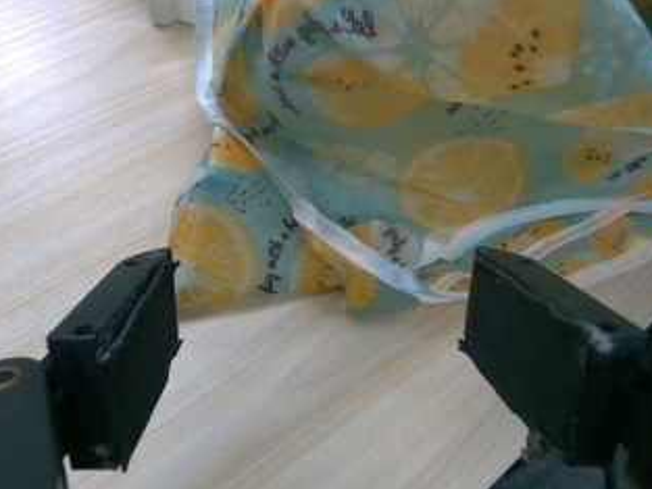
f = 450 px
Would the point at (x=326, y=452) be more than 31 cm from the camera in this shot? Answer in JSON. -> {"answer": false}
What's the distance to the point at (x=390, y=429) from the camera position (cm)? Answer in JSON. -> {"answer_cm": 15.6}
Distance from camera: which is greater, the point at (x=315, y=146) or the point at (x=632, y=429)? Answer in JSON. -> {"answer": "point at (x=315, y=146)"}
